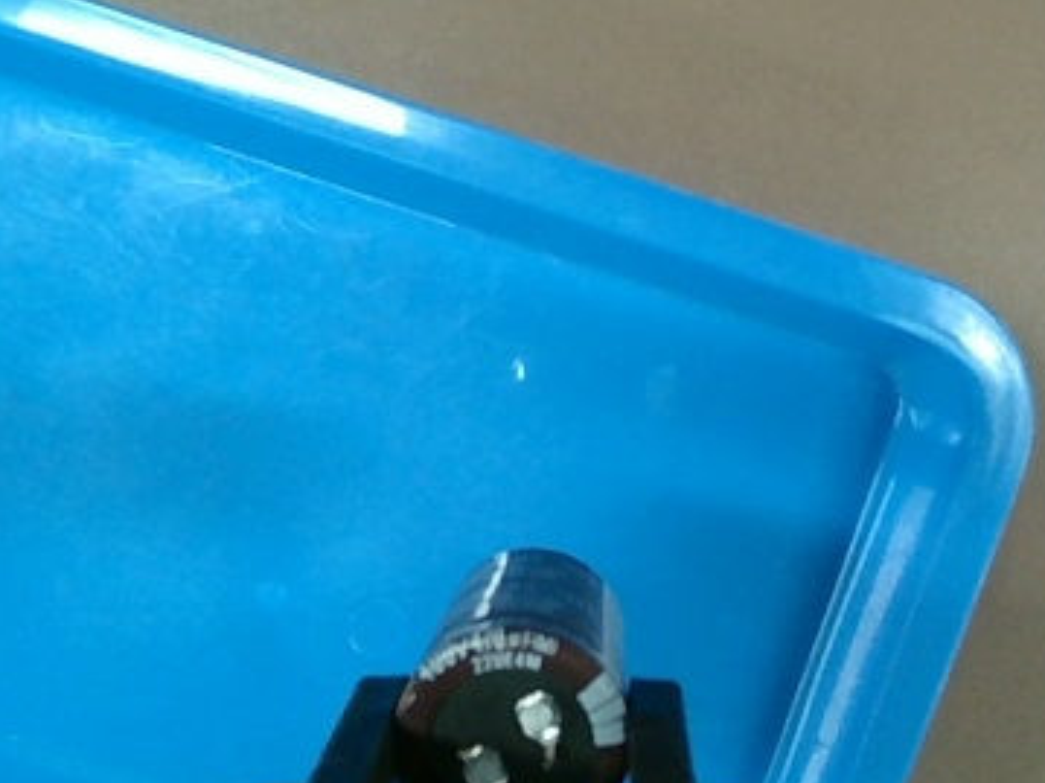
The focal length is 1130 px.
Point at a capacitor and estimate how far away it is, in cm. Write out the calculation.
Location: (513, 702)
Opposite edges: (400, 702), (624, 702)
Size in the image = 624 − 400 = 224 px
Actual size ≈ 2.8 cm
Depth = focal length × actual size ÷ size in the image = 1130 × 2.8 ÷ 224 = 14.1 cm
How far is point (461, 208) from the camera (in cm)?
27.7
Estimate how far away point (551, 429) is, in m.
0.30
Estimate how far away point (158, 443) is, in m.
0.29
